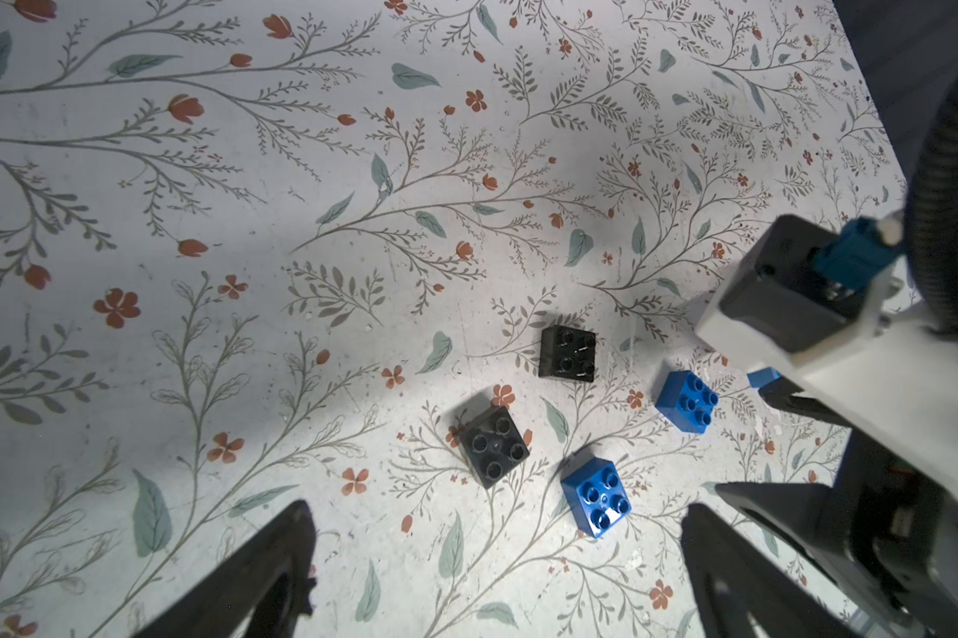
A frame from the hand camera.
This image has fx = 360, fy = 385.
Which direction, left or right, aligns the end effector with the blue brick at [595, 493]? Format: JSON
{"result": "right"}
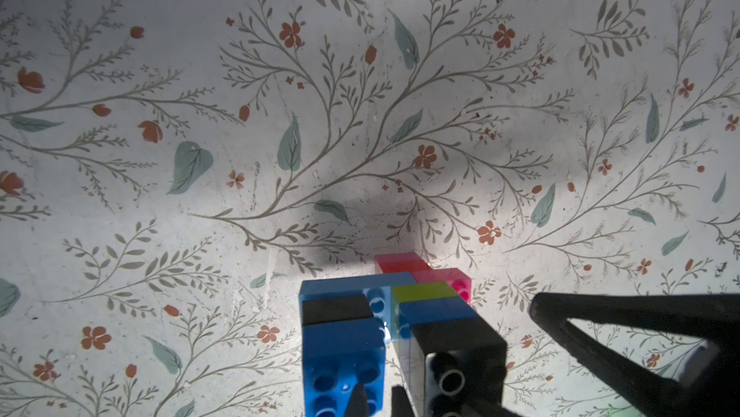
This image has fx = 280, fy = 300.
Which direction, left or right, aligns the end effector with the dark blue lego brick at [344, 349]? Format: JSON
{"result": "left"}
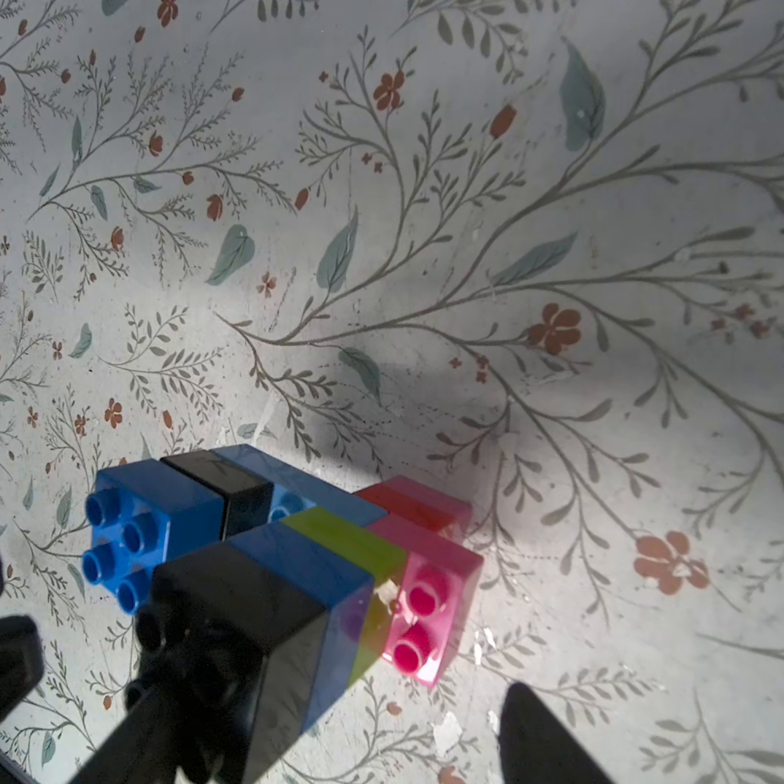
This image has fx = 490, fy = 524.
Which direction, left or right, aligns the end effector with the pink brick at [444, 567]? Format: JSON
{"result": "right"}
